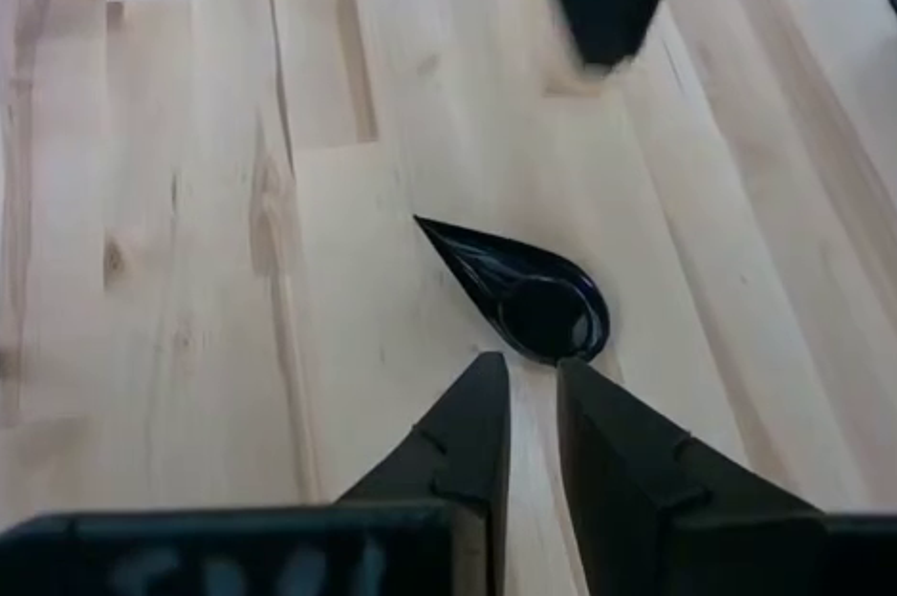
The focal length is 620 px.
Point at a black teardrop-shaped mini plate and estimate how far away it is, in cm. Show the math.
Location: (536, 295)
Edges: (481, 311), (542, 250)
Apparent size = √((542 - 481)² + (311 - 250)²) = 86 px
True size ≈ 4.0 cm
Distance from the camera = focal length × true size / apparent size = 620 × 4.0 / 86 = 28.8 cm
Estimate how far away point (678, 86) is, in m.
0.34
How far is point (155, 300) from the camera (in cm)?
27.1
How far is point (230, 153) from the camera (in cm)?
30.0
